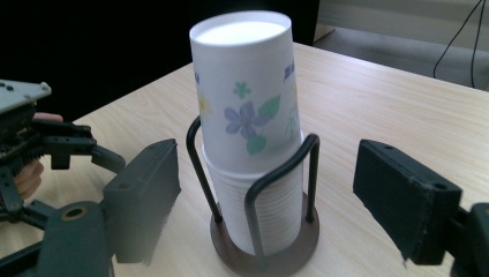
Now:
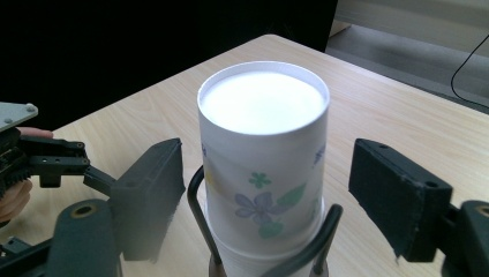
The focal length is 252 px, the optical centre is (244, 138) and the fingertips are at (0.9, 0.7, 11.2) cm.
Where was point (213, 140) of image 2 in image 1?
[204, 61]
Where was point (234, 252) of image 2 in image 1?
[229, 175]
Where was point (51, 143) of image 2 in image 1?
[60, 126]
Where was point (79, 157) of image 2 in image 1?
[86, 138]
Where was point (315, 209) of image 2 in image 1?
[293, 129]
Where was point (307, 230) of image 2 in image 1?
[287, 150]
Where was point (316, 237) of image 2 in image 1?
[295, 154]
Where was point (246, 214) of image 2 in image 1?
[234, 128]
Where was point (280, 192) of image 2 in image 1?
[260, 101]
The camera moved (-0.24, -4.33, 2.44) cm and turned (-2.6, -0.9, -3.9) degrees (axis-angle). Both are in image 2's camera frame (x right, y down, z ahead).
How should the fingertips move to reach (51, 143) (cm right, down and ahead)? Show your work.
In image 1: (60, 126)
Lens distortion: small
Without the rotation = (60, 126) rotated by (2.6, 0.9, 3.9) degrees = (67, 102)
Parallax in y = 102 - 143 = -41 px
Pixels from centre = 102 - 138 = -36 px
Depth = (focal length * move down - pixels from centre * move ahead) / parallax = (252 * (-4.33) - (-36) * 2.44) / (-41) = (-1091.16 - (-87.84)) / (-41) = -1003.32 / (-41) = 24.5 cm
Right of the camera ≈ -19.0 cm
Down from the camera ≈ 0.5 cm
Offset = (right, down, depth) - fingertips = (-19.0, 0.5, 24.5) - (0.9, 0.7, 11.2) = (-19.9, -0.2, 13.3) cm
Is that point where the fingertips would close? no
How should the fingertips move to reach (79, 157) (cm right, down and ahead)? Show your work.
In image 1: (86, 138)
Lens distortion: small
Without the rotation = (86, 138) rotated by (2.6, 0.9, 3.9) degrees = (92, 116)
Parallax in y = 116 - 157 = -41 px
Pixels from centre = 116 - 138 = -22 px
Depth = (focal length * move down - pixels from centre * move ahead) / parallax = (252 * (-4.33) - (-22) * 2.44) / (-41) = (-1091.16 - (-53.68)) / (-41) = -1037.48 / (-41) = 25.3 cm
Right of the camera ≈ -16.7 cm
Down from the camera ≈ 2.0 cm
Offset = (right, down, depth) - fingertips = (-16.7, 2.0, 25.3) - (0.9, 0.7, 11.2) = (-17.6, 1.3, 14.1) cm
Is that point where the fingertips would close? no
